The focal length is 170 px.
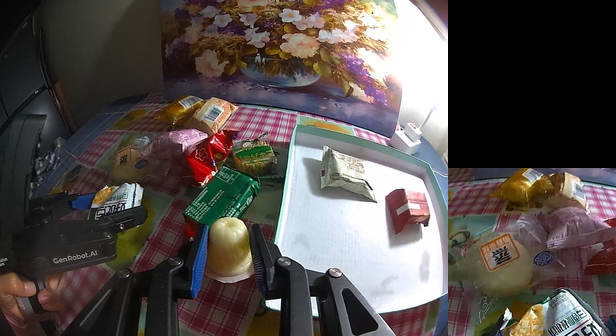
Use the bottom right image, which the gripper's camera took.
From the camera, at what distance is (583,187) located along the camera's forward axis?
31.1cm

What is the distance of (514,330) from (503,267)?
2.28 inches

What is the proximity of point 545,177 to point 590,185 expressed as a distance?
0.110 m

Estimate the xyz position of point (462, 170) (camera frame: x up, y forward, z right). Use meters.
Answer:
(0.247, 0.420, -0.215)

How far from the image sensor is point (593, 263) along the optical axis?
163 millimetres

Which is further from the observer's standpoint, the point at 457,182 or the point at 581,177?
the point at 457,182

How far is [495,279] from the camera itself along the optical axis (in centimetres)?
13.5

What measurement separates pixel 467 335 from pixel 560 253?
118mm

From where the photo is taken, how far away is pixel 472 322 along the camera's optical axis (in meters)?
0.141

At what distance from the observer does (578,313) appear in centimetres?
9.9

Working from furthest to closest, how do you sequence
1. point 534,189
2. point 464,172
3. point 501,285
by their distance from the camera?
point 464,172 > point 534,189 > point 501,285

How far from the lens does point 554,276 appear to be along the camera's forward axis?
150 millimetres

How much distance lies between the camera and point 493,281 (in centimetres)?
13.5

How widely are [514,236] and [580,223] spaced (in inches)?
2.35

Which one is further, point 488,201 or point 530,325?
point 488,201

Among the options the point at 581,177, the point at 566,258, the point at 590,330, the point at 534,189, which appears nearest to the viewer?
the point at 590,330

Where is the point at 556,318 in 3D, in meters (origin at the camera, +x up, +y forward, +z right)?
(-0.042, 0.098, 0.015)

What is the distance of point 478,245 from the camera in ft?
0.477

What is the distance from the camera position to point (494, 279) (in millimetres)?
135

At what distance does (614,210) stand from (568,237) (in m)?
0.176

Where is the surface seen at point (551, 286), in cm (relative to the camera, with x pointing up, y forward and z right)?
(-3.5, 16.4, 2.0)

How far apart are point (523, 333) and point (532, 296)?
0.217ft
